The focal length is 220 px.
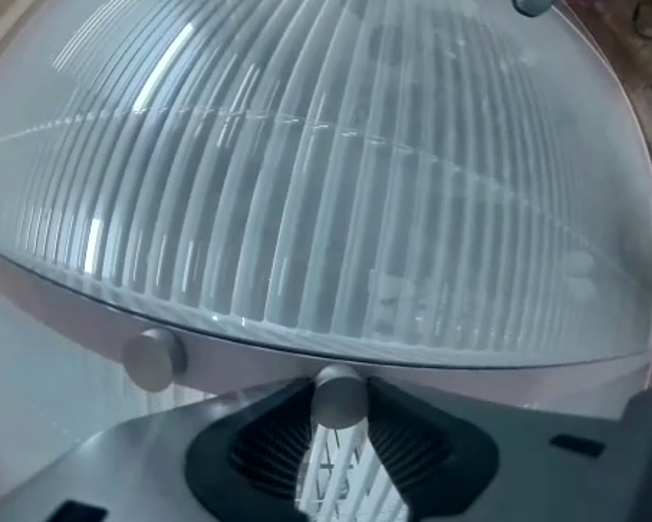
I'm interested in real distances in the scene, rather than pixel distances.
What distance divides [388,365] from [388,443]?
4.5 cm

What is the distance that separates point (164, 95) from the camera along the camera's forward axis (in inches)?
5.08

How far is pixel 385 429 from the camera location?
8.8 centimetres

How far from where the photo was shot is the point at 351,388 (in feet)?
0.340

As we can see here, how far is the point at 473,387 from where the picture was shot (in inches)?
4.86

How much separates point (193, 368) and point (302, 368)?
2.24 inches

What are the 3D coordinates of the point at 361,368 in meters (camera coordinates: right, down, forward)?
(0.020, 0.064, 0.118)

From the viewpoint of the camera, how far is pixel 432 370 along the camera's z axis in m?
0.122

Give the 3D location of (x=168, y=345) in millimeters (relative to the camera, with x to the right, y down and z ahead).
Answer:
(-75, 40, 87)

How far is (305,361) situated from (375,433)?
56mm

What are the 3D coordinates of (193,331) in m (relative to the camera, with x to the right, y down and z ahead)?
(-0.069, 0.036, 0.099)

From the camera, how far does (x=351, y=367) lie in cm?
11.7

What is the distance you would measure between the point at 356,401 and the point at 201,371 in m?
0.083

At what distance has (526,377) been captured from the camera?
127 mm

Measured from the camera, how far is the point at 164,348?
0.083 meters

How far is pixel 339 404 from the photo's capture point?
0.338ft
